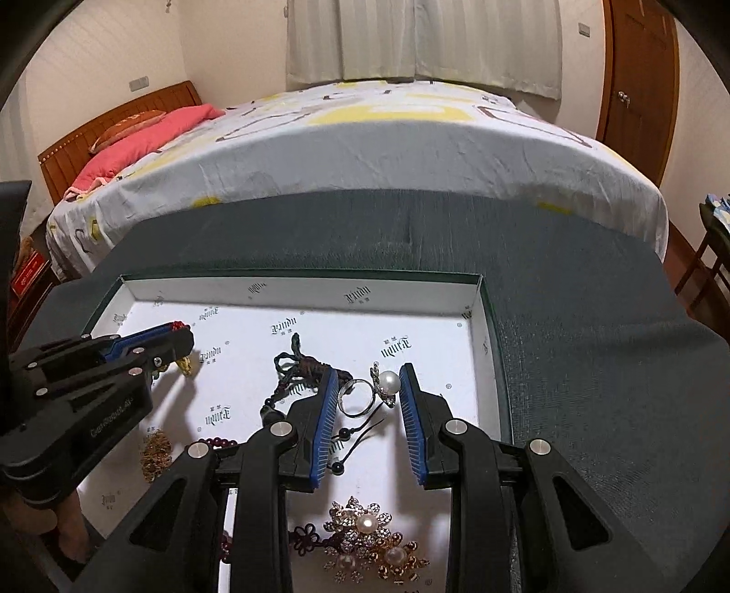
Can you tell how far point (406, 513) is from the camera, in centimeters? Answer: Somewhere near 10.4 cm.
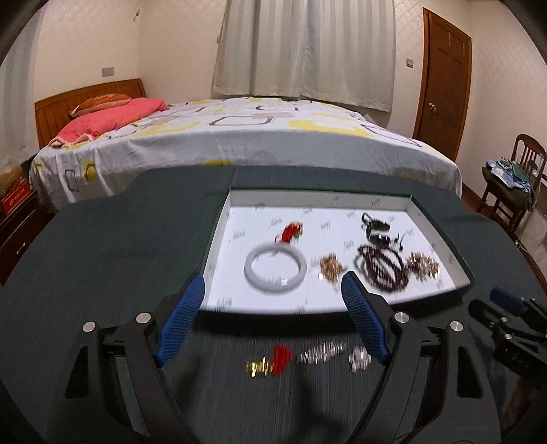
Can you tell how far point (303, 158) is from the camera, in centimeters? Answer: Somewhere near 54.6 cm.
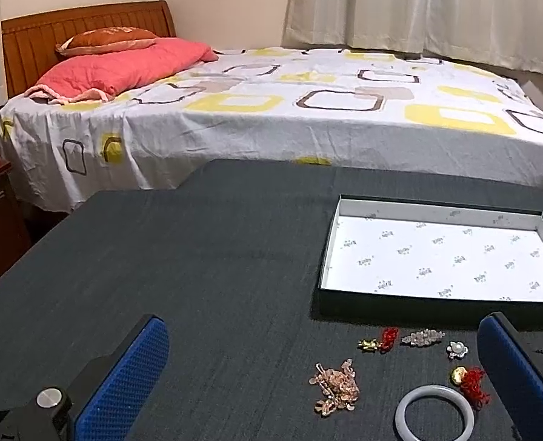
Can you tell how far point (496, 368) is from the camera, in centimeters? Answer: Somewhere near 8.6 cm.
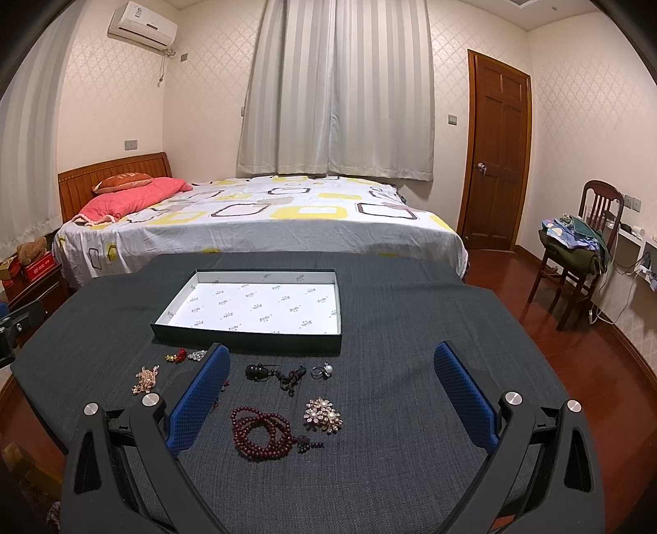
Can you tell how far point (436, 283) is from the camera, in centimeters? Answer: Somewhere near 55.2 cm.
